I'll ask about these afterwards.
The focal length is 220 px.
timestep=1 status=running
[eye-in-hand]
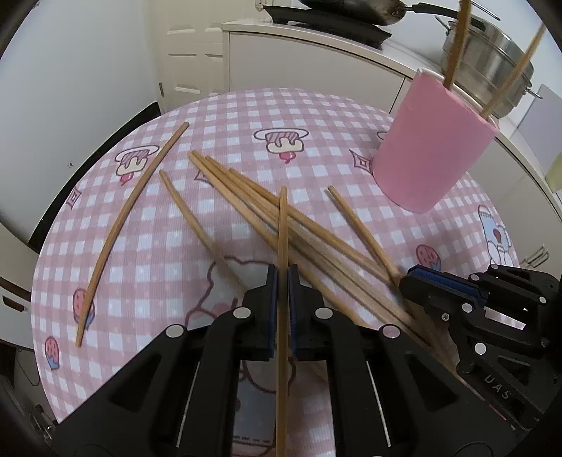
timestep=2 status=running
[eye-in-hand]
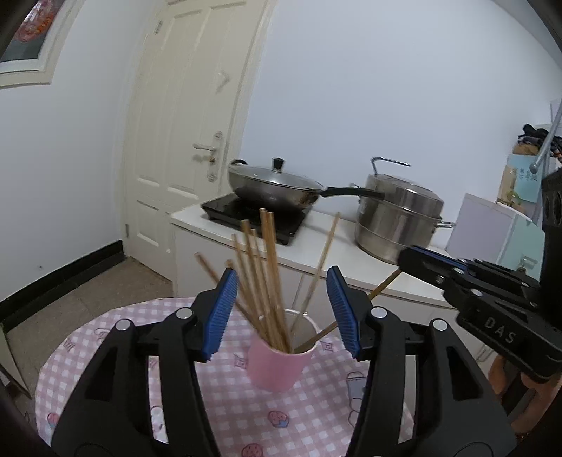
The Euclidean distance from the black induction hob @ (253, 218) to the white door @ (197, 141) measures 0.700 m.
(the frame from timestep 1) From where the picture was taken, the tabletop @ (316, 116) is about 0.232 m away.
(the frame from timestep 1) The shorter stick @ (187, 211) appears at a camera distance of 0.148 m.
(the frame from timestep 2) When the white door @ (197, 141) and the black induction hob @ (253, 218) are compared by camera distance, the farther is the white door.
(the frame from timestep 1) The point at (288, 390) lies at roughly 0.096 m from the camera.
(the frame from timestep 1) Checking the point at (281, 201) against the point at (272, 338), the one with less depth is the point at (272, 338).
